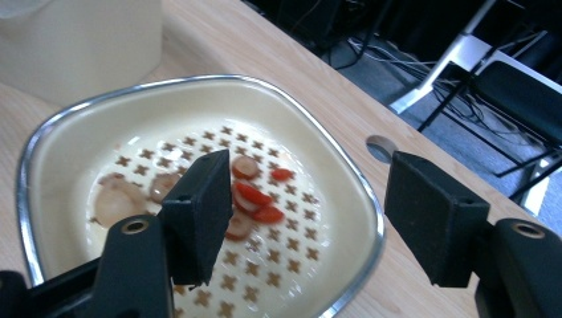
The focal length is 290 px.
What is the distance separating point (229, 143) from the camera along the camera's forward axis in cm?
18.0

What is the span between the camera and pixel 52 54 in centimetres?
24.3

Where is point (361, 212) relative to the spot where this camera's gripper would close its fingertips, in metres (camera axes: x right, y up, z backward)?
(0.033, -0.021, -0.035)

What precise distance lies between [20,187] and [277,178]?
0.380 ft

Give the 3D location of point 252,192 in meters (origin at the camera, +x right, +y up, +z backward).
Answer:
(-0.015, -0.018, -0.155)

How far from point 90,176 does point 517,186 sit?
69.18 inches

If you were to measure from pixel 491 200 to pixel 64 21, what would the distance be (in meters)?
0.492

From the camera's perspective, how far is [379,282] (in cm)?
25.9

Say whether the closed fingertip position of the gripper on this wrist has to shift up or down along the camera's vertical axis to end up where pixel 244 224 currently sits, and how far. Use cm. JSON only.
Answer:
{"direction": "down", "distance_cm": 2.7}

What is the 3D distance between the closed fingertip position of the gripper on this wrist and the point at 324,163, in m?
0.060

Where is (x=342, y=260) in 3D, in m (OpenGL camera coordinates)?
(0.030, -0.049, -0.137)

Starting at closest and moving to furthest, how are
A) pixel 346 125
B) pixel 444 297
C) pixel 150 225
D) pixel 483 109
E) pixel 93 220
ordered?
pixel 150 225 < pixel 93 220 < pixel 444 297 < pixel 346 125 < pixel 483 109

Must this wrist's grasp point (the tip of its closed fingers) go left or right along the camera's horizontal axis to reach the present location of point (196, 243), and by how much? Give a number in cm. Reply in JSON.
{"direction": "left", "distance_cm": 2.9}

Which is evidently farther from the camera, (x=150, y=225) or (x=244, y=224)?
(x=244, y=224)

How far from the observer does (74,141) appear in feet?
0.434

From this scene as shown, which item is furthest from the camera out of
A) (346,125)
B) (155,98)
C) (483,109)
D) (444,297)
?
(483,109)

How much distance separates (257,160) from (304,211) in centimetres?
4.2

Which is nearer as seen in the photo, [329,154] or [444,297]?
[329,154]

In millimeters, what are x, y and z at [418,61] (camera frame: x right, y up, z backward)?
(898, 634, -1870)

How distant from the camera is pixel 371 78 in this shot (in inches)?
66.59

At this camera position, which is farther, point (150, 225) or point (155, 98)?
point (155, 98)

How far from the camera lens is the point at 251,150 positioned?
0.593 ft

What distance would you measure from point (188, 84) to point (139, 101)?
2.9cm

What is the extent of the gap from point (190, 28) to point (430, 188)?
45.6cm

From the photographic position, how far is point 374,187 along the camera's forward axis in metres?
0.330

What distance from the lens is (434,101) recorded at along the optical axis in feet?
5.589

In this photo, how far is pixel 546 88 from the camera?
1118 mm
